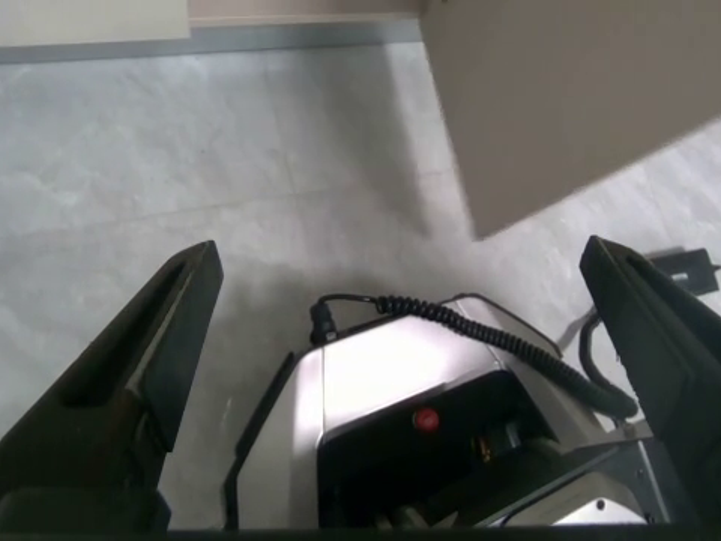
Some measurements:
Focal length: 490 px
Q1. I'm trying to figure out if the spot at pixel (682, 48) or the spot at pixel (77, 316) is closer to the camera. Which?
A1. the spot at pixel (682, 48)

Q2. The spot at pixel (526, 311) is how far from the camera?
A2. 0.91 metres

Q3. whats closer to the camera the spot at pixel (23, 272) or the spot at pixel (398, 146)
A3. the spot at pixel (23, 272)

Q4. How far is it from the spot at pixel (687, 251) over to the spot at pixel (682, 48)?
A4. 0.67 metres

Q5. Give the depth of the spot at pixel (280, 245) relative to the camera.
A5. 0.79 metres

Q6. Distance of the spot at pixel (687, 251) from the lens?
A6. 1.00 metres

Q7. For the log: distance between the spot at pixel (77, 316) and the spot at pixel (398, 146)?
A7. 0.59 metres

